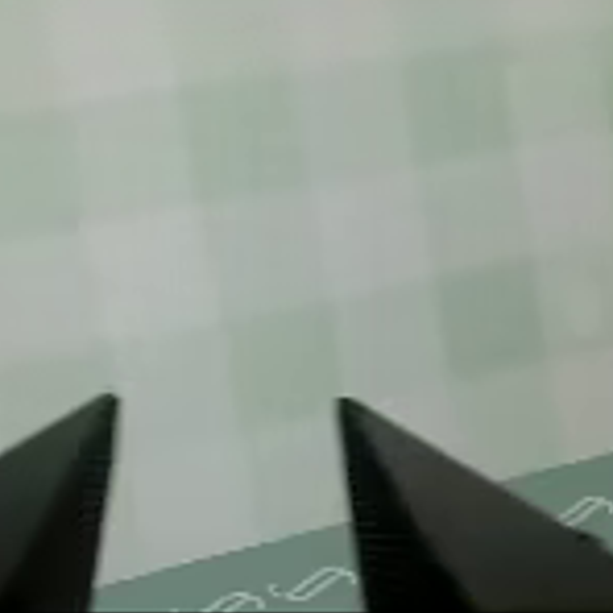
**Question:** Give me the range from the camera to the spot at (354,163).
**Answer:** 34 centimeters

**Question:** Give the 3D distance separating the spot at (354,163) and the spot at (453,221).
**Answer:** 4 centimeters

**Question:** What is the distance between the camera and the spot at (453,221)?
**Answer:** 36 centimeters

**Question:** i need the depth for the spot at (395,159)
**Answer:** 35 centimeters

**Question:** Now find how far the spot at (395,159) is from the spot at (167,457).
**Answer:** 13 centimeters

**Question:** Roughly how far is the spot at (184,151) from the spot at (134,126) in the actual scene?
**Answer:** 2 centimeters

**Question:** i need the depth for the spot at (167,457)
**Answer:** 33 centimeters

